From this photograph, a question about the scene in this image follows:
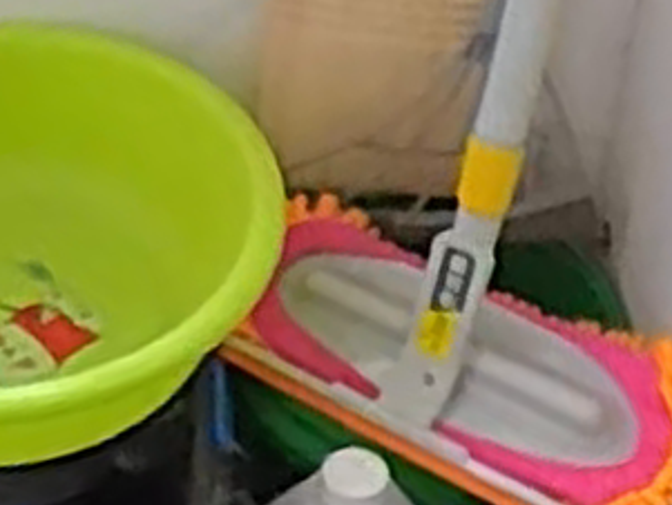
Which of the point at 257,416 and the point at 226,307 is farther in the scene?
the point at 257,416

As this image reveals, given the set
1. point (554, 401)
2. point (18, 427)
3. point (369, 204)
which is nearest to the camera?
point (18, 427)

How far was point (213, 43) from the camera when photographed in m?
1.135

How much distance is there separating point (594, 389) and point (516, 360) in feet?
0.168

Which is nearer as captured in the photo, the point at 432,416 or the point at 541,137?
the point at 432,416

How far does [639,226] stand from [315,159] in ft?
0.758

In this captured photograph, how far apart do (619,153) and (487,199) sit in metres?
0.228

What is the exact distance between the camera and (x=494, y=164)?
98.8cm

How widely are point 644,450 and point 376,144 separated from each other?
0.284 m

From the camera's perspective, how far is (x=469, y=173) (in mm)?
997

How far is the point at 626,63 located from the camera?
3.857 feet

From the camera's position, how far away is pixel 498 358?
3.480 ft

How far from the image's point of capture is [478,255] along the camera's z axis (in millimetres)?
1025

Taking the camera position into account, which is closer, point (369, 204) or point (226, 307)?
point (226, 307)

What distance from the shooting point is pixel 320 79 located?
113.9 cm

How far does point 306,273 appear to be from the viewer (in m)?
1.106

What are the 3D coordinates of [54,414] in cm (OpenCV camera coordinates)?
(-15.2, 8.7, 92.7)

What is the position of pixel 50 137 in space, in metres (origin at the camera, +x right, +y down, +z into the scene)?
(-0.191, -0.077, 1.142)

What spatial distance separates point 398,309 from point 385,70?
0.549 ft

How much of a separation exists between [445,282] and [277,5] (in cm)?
22.4

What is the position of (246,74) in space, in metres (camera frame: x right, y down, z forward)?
(-0.060, -0.119, 1.144)

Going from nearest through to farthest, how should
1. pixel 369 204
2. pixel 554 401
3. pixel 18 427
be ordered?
1. pixel 18 427
2. pixel 554 401
3. pixel 369 204

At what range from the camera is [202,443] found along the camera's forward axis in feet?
3.333
